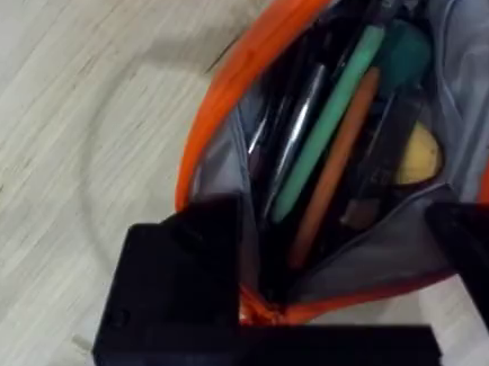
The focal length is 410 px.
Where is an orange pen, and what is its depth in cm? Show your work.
Pixel: (337, 162)
Endpoints: (294, 268), (374, 68)
Apparent size = √((374 - 294)² + (268 - 68)²) = 215 px
Real size ≈ 11.6 cm
Depth = focal length · real size / apparent size = 410 · 11.6 / 215 = 22.1 cm
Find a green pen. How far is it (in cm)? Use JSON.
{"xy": [331, 116], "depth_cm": 21.0}
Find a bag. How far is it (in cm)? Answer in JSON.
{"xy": [225, 101], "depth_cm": 17.4}
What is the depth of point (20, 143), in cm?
27.0
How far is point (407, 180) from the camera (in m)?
0.229
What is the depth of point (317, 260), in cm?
23.0
